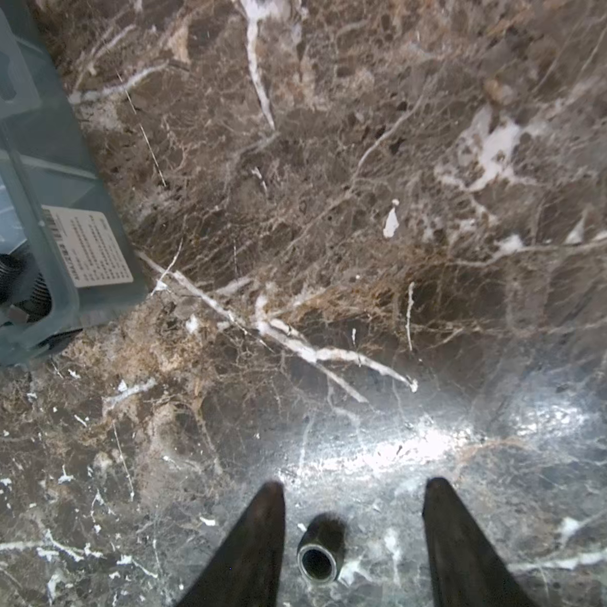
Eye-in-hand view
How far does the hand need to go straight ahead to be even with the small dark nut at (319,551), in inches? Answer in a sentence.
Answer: The axial distance from the jaws to the small dark nut at (319,551) is 1.3 inches.
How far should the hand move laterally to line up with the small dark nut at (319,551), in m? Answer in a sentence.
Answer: The left/right gap between the gripper fingers and the small dark nut at (319,551) measures 0.017 meters to the left.
